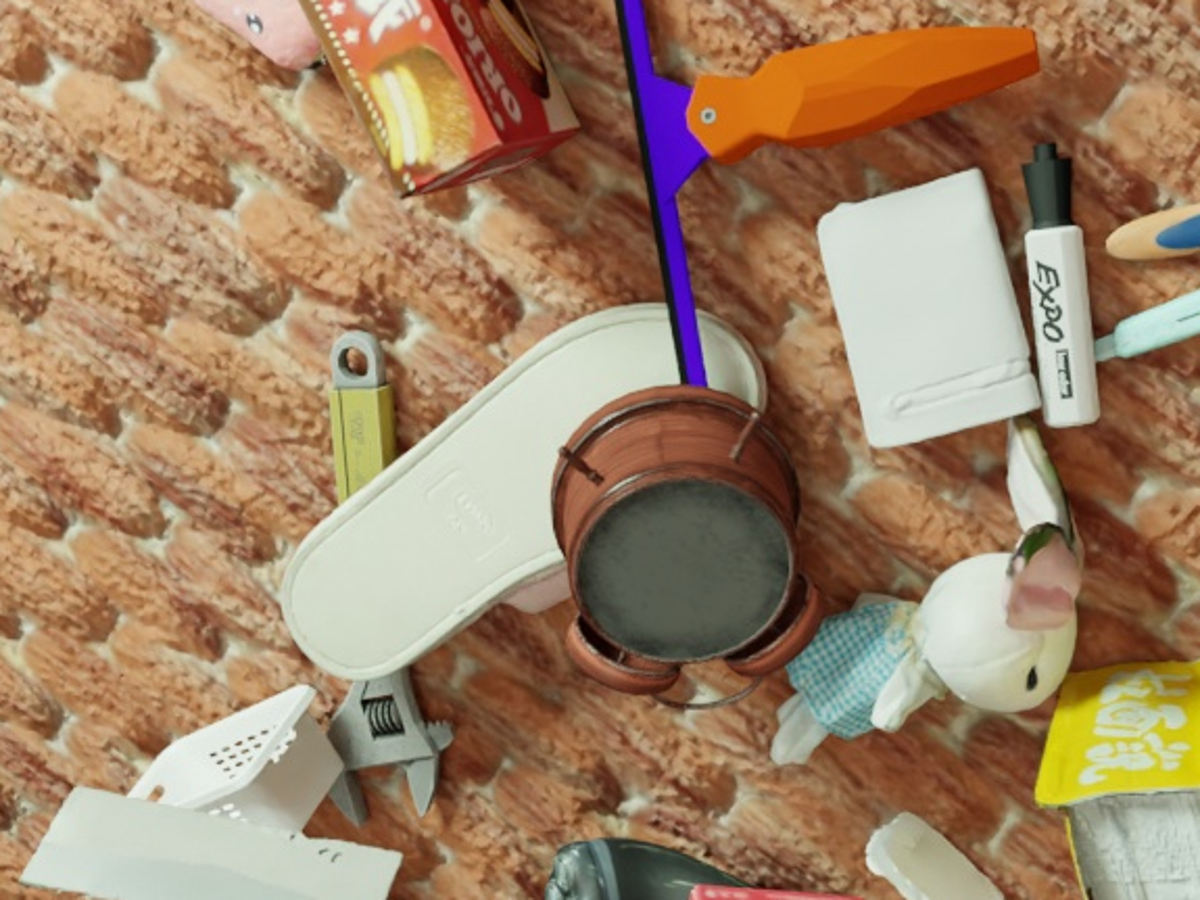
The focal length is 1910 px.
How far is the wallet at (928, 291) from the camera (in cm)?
88.0
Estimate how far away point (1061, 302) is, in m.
0.85
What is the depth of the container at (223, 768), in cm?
102.6
